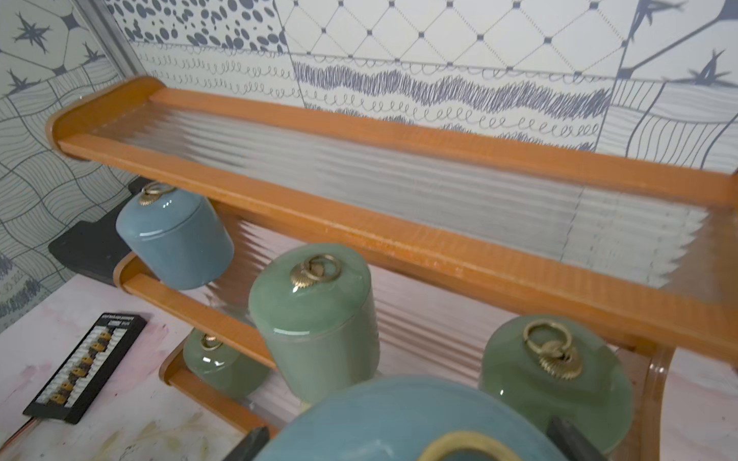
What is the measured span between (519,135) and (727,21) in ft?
0.622

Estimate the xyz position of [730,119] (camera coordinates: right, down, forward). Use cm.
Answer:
(33.6, -9.6, 28.6)

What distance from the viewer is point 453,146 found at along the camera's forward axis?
0.732 ft

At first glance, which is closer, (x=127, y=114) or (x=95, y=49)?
(x=127, y=114)

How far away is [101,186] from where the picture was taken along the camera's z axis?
72.7 centimetres

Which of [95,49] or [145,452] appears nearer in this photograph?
[145,452]

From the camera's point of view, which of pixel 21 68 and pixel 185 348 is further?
pixel 21 68

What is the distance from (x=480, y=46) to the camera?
1.207 feet

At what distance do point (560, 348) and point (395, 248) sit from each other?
97 millimetres

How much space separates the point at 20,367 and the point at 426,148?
2.208ft

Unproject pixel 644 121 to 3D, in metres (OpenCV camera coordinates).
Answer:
(0.281, -0.103, 0.323)

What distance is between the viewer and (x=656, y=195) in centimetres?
16.5

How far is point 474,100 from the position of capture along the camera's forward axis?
0.407 meters

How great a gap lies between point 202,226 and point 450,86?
30.7 cm

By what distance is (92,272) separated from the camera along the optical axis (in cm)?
60.5

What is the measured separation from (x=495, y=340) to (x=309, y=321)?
0.361 feet

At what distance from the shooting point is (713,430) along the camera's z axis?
0.311 m

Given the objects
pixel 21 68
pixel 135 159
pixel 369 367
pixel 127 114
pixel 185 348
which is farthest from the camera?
pixel 21 68

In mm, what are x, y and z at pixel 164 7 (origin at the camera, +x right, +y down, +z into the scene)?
(-312, -320, 588)

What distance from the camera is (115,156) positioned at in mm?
285

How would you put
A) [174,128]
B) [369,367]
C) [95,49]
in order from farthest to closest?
[95,49]
[174,128]
[369,367]

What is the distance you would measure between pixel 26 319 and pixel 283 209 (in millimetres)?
668

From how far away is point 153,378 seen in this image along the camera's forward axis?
1.620ft
